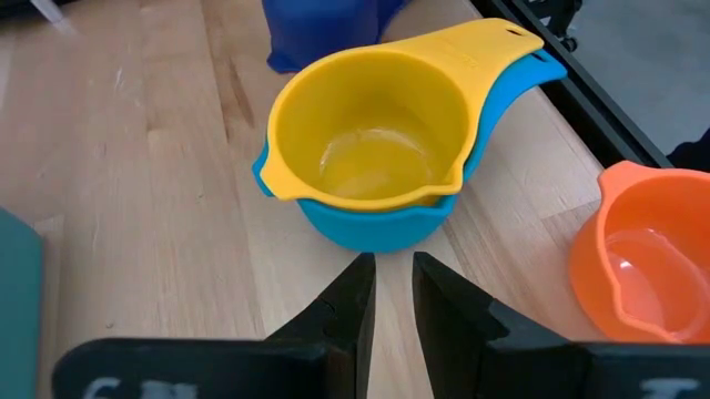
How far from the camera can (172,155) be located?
0.687ft

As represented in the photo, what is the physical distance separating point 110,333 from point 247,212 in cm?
8.2

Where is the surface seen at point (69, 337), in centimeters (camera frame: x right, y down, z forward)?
(-13.2, 6.2, 16.3)

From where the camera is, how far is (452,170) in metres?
0.125

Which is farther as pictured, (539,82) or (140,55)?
(140,55)

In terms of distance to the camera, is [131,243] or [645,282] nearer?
[645,282]

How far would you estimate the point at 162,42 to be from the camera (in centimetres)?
25.8

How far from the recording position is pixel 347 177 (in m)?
0.182

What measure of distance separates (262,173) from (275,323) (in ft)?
0.232

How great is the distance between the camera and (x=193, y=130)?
0.217 metres

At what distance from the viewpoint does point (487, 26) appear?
169 millimetres

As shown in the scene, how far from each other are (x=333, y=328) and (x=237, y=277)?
12.3cm

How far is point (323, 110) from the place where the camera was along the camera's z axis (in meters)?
0.167

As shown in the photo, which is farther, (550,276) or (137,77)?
(137,77)

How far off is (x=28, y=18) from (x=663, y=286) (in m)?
0.450

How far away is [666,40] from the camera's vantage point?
133.2 centimetres

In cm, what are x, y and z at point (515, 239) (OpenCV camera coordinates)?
(7.5, 1.8, 17.1)
